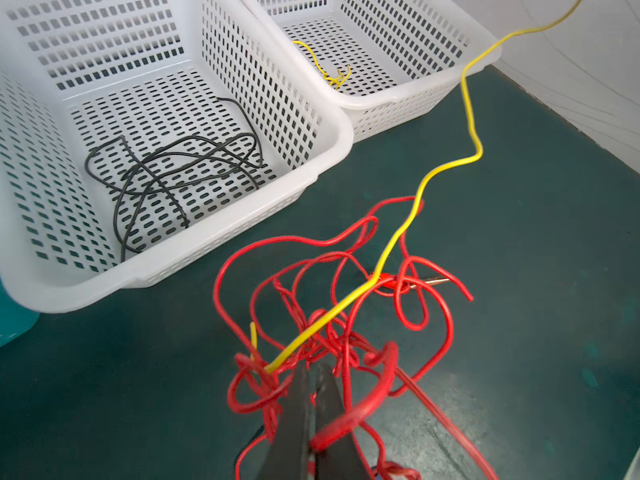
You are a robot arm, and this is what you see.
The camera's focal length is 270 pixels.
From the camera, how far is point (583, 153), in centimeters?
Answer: 43 centimeters
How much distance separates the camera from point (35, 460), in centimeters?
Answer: 20 centimeters
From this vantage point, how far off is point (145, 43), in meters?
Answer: 0.34 meters
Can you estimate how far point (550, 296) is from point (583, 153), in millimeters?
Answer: 261 millimeters
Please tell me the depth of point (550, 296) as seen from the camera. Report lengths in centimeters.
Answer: 32 centimeters
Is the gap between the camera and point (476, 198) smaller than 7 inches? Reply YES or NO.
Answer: NO
